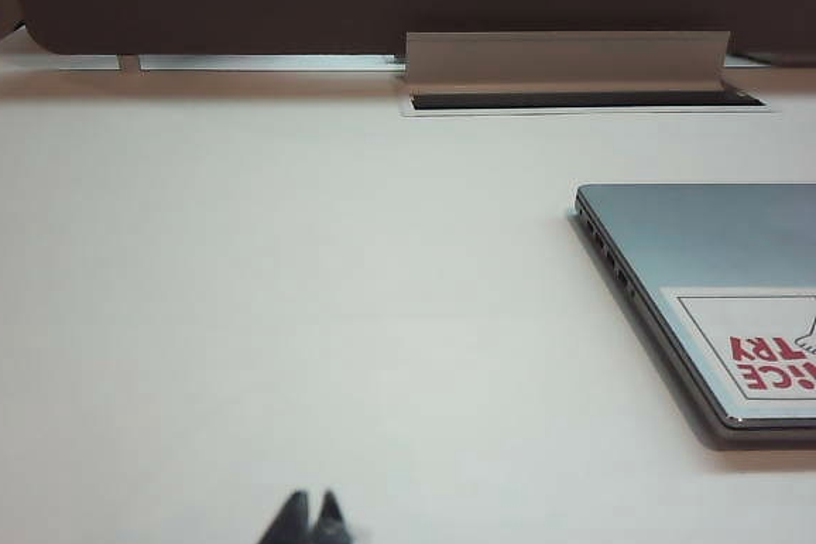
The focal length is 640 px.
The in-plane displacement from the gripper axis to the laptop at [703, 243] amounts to 0.207 m to the right and 0.104 m down.
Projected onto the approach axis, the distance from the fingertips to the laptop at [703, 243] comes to 0.288 m.
